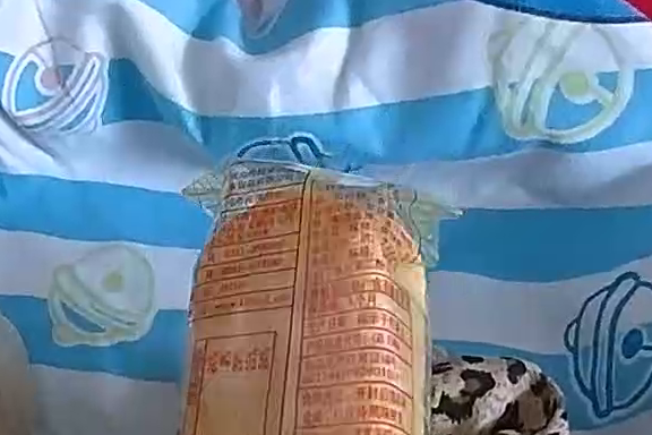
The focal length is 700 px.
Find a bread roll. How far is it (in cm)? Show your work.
Pixel: (307, 416)
Opposite edges: (186, 405), (426, 416)
Apparent span = √((426 − 186)² + (416 − 405)²) = 240 px
Actual span ≈ 3.9 cm
Depth = focal length × actual span ÷ apparent span = 700 × 3.9 ÷ 240 = 11.4 cm
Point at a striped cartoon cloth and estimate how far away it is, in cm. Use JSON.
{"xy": [24, 83], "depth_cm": 19.4}
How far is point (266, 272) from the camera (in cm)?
11.9
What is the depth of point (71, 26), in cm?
18.9
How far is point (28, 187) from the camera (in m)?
0.22
